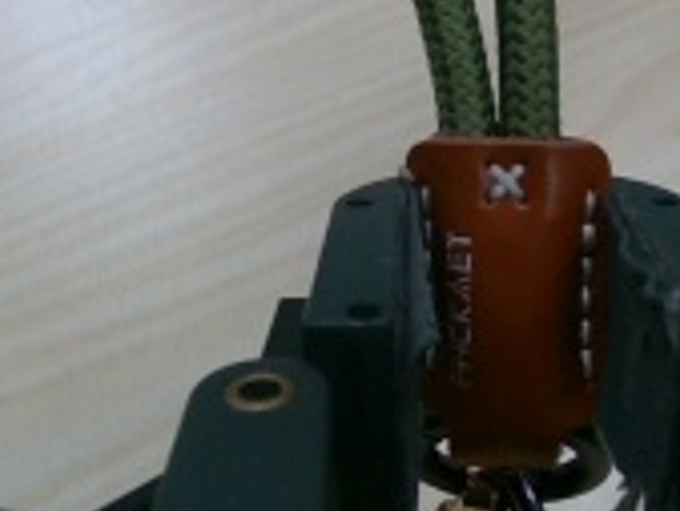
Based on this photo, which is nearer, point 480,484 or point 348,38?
point 480,484

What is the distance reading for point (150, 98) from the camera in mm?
266

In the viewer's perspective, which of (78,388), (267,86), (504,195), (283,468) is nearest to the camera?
(283,468)

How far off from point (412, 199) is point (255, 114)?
16.2 cm

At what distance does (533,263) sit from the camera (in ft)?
0.319

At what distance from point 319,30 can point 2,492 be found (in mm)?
162

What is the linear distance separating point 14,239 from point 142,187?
35 mm

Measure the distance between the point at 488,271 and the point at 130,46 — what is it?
21.3cm

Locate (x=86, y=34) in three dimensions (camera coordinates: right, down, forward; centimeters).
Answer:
(-8.1, -7.2, 28.8)

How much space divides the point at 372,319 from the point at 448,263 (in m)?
0.026

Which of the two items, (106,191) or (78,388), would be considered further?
(106,191)

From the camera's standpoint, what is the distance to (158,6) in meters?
0.294

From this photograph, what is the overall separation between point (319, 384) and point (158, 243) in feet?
0.540

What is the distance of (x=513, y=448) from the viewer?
10.0 cm

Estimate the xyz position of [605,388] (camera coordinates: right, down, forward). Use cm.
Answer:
(2.9, 1.5, 9.5)

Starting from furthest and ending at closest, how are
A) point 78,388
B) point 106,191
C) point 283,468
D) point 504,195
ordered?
point 106,191 → point 78,388 → point 504,195 → point 283,468

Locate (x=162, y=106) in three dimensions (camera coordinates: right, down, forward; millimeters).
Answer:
(-52, -45, 264)

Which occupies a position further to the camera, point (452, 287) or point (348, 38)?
point (348, 38)

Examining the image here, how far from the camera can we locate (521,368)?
9.9cm

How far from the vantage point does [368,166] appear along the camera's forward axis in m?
0.241

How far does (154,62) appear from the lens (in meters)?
0.276

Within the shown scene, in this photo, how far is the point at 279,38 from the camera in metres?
0.279

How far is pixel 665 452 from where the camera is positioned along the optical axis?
7.8 centimetres
